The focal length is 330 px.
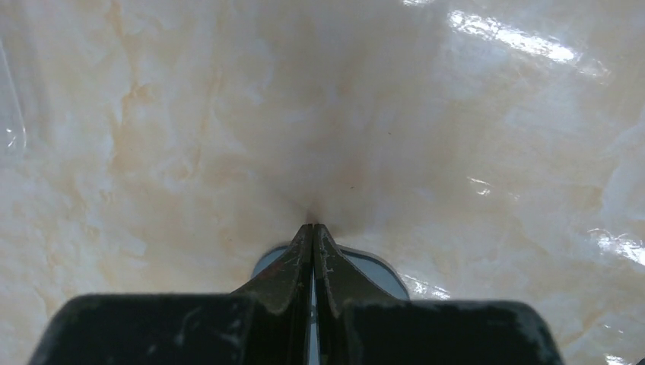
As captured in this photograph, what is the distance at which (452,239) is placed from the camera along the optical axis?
0.14m

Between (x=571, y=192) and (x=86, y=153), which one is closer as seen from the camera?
(x=571, y=192)

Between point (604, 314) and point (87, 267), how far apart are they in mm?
267

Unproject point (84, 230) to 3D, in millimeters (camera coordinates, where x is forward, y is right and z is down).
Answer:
(184, -135, 26)

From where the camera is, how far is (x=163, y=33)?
13.1cm

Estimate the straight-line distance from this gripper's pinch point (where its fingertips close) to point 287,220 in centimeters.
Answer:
1.4

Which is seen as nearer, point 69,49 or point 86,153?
point 69,49

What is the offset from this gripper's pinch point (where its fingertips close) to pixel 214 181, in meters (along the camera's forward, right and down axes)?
(0.004, -0.046, -0.022)

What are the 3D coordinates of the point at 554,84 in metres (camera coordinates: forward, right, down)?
(0.110, 0.078, -0.034)

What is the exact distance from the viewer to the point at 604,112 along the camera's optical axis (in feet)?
0.36

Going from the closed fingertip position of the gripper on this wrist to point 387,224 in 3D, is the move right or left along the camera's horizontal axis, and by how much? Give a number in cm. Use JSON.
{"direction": "right", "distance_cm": 3.2}

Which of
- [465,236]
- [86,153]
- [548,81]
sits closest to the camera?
[548,81]

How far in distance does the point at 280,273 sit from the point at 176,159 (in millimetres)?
93

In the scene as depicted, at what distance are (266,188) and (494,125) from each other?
96 millimetres

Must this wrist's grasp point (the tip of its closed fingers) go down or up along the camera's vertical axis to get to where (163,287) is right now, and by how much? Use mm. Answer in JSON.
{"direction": "down", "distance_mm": 38}

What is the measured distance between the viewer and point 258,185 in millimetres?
149

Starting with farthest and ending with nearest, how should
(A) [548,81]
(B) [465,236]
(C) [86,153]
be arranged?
(C) [86,153] > (B) [465,236] > (A) [548,81]

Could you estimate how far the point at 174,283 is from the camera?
185 millimetres

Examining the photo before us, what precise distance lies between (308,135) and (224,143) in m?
0.04

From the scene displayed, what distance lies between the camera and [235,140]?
0.14 metres

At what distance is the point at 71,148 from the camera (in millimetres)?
163

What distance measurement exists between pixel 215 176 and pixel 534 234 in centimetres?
13.8

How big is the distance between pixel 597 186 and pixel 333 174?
0.10m

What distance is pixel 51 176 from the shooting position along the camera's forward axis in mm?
174

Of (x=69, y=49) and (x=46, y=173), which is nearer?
(x=69, y=49)

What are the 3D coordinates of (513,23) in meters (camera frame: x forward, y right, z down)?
(0.106, 0.062, -0.052)

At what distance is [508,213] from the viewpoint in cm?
13.0
